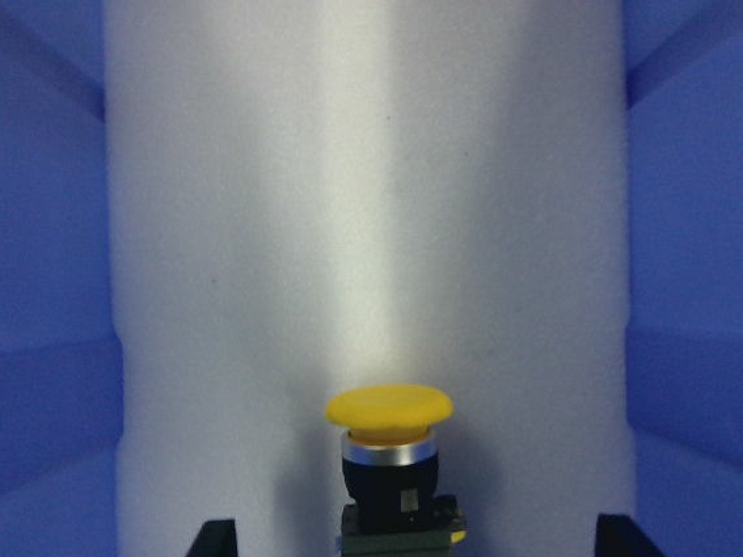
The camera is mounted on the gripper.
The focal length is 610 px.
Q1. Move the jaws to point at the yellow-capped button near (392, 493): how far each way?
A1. Left 0.5 centimeters, then up 0.5 centimeters.

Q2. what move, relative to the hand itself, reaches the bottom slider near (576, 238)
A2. No bottom slider in this image.

